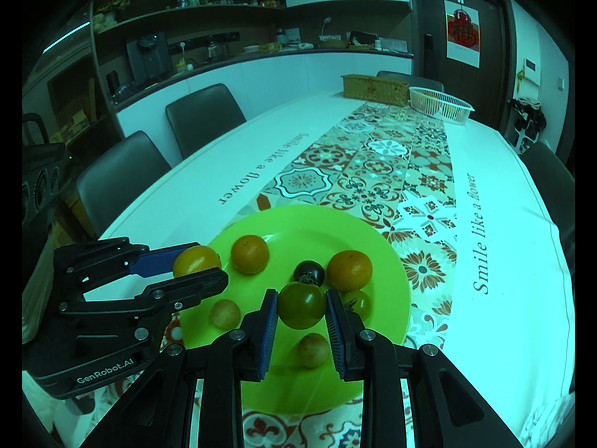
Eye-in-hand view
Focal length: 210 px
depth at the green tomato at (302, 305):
107 mm
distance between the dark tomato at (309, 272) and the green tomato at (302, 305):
80 mm
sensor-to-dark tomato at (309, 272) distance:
186 mm
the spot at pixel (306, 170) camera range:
345 mm
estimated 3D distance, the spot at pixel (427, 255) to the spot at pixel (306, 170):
231 mm
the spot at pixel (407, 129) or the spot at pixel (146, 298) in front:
the spot at pixel (146, 298)
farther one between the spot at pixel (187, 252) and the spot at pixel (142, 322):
the spot at pixel (187, 252)
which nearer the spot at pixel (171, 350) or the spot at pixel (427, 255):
the spot at pixel (171, 350)
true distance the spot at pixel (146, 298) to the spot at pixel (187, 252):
52 mm
